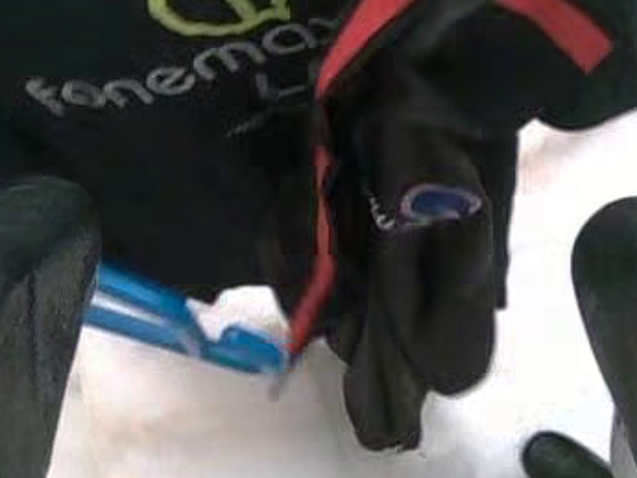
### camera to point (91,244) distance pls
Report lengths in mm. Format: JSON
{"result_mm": 96}

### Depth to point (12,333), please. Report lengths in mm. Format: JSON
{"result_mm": 69}

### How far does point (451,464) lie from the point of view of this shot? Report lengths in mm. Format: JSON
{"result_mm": 834}

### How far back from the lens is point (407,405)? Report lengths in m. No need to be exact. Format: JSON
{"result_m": 0.61}

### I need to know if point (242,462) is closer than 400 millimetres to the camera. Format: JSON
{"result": false}

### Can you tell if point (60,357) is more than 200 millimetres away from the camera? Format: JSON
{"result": false}

